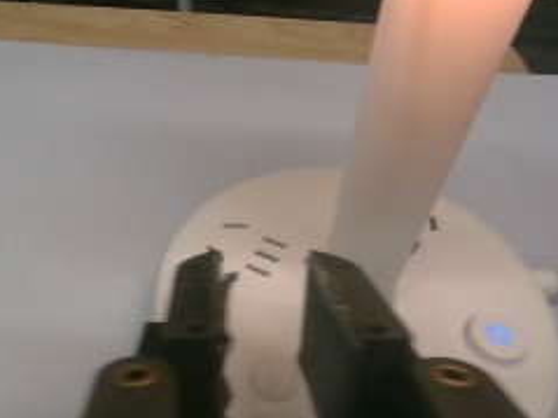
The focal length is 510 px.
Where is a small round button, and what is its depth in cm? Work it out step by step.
Pixel: (493, 335)
Opposite edges: (467, 325), (525, 348)
Span in the image = sqrt((525 - 467)^2 + (348 - 325)^2) = 62 px
True span: about 1.6 cm
Distance = focal length * true span / span in the image = 510 * 1.6 / 62 = 13.2 cm
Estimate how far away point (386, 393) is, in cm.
7.4
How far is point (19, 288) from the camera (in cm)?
18.6
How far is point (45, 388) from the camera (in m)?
0.16
